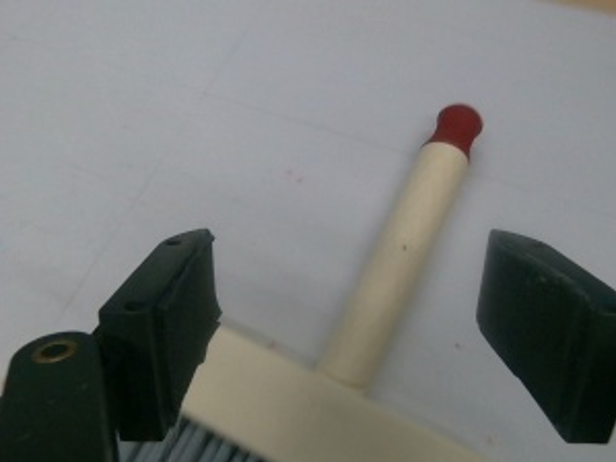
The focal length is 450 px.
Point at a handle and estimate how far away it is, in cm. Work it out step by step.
Location: (351, 359)
Edge pixels: (382, 234), (427, 255)
Size in pixels = √((427 − 382)² + (255 − 234)²) = 50 px
True size ≈ 2.1 cm
Distance from the camera = focal length × true size / size in pixels = 450 × 2.1 / 50 = 18.9 cm
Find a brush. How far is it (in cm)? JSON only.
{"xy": [285, 432], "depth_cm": 15.7}
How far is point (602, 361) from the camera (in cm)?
6.7
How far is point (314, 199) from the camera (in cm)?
21.0
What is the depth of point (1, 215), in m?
0.200
